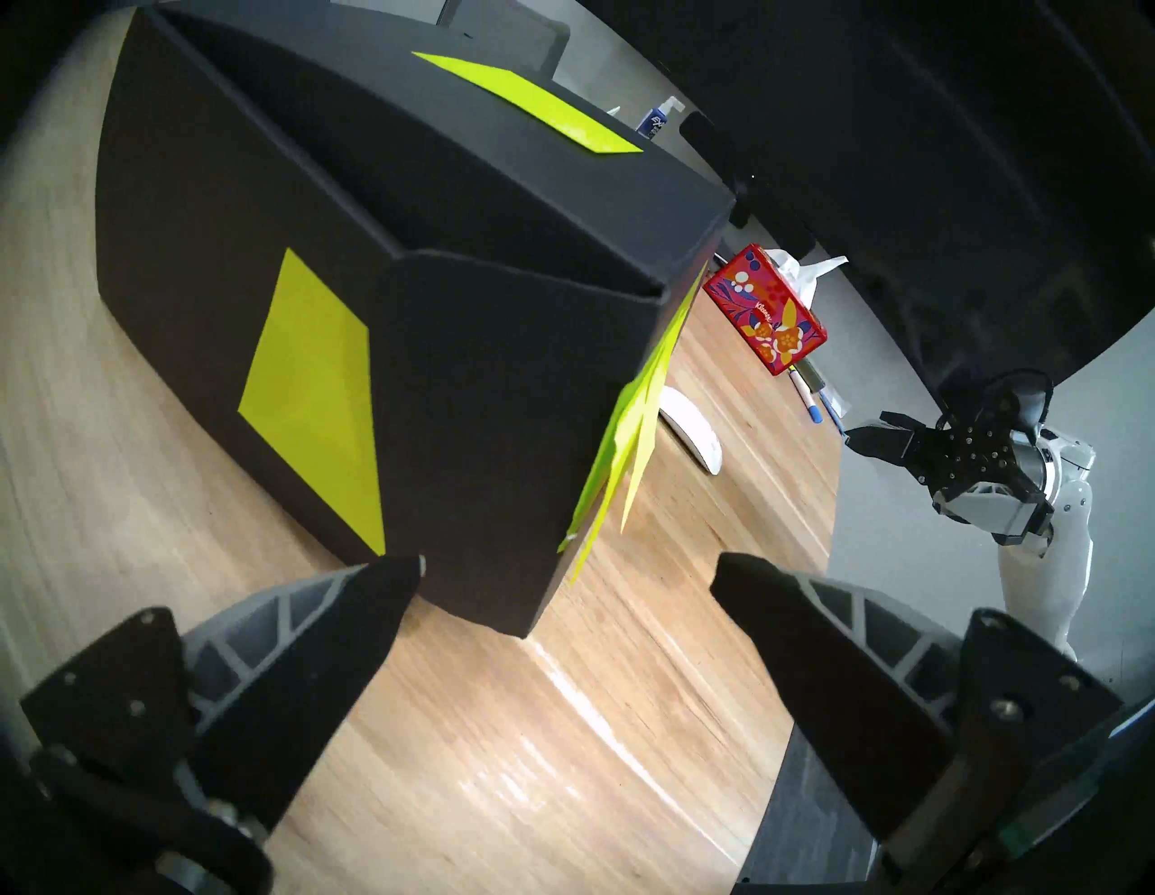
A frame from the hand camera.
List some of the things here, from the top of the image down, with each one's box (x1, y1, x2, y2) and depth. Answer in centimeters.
- gray chair: [437, 0, 570, 78]; 94.8 cm
- black box: [96, 2, 732, 636]; 8.3 cm
- yellow sticky note: [414, 51, 643, 153]; 15.2 cm
- blue marker pen: [636, 96, 685, 139]; 100.3 cm
- red tissue box: [704, 244, 827, 375]; 79.3 cm
- yellow sticky note: [239, 249, 385, 555]; 12.9 cm
- white computer mouse: [659, 386, 722, 475]; 46.2 cm

